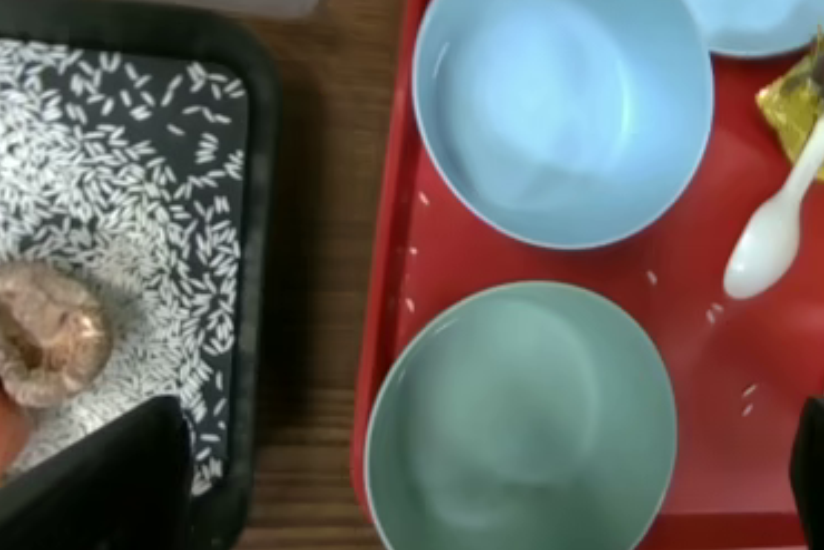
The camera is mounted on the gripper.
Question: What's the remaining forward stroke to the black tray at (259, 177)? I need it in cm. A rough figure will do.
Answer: 17

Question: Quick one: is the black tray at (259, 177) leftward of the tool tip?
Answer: Yes

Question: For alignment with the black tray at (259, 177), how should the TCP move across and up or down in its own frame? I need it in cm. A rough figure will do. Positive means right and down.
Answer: [-9, 4]

